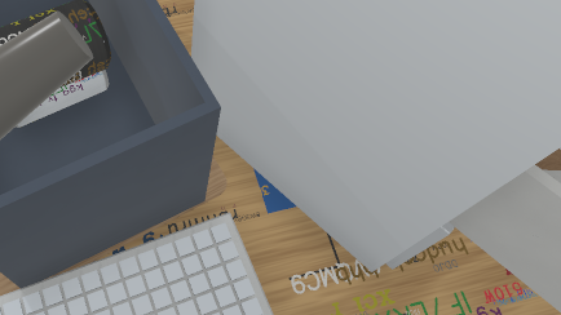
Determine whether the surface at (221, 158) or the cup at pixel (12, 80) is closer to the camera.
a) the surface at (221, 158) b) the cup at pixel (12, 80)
b)
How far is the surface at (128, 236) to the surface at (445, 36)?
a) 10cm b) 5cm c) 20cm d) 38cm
d)
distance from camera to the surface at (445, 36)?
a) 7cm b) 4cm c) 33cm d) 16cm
c)
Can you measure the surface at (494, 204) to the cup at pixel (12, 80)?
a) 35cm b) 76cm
a)
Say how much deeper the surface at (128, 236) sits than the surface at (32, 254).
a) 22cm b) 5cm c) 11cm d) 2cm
c)
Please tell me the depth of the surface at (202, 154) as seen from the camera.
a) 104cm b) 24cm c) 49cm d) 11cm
c)
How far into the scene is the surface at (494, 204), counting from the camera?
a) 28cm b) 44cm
b)
